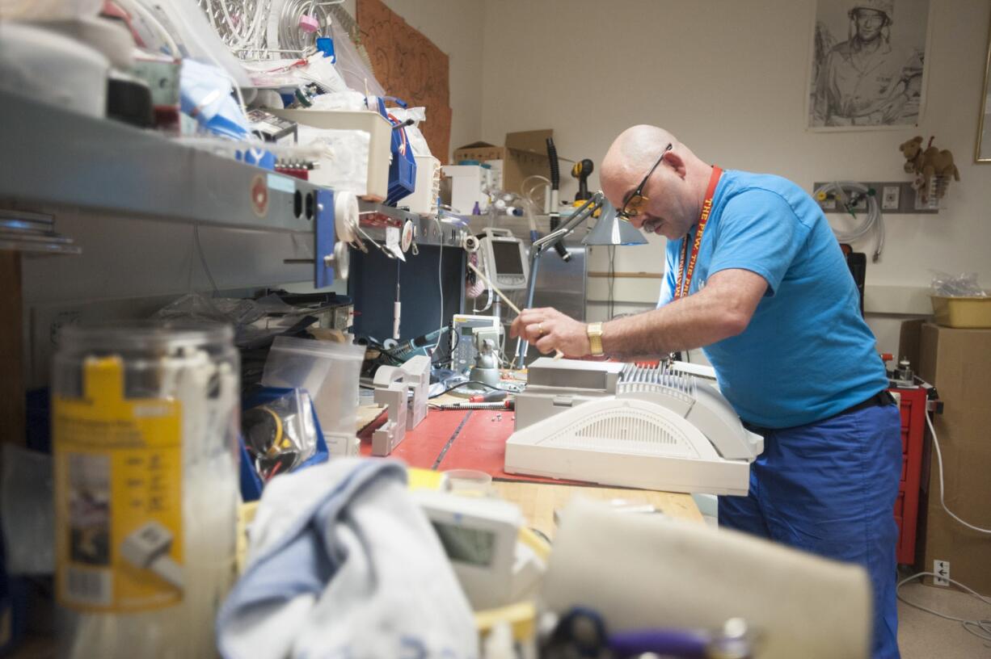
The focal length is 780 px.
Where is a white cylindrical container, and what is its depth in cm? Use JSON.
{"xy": [144, 486], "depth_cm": 56.8}
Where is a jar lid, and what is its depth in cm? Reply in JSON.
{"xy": [144, 334], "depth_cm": 59.0}
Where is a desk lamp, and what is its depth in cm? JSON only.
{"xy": [595, 237], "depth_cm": 180.0}
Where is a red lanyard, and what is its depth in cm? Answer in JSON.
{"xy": [697, 240], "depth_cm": 136.9}
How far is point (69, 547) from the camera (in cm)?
57.3
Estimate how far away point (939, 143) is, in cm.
242.3
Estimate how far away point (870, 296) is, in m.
2.49
